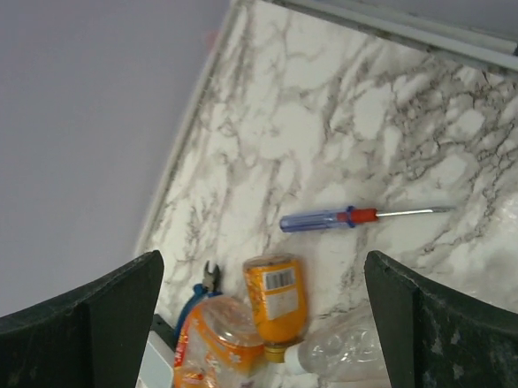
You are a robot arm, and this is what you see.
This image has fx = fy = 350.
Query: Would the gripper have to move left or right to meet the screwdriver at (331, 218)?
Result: right
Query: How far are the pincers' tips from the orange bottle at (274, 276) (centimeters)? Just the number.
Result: 22.5
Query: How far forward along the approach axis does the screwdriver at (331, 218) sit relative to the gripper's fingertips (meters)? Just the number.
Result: 0.153
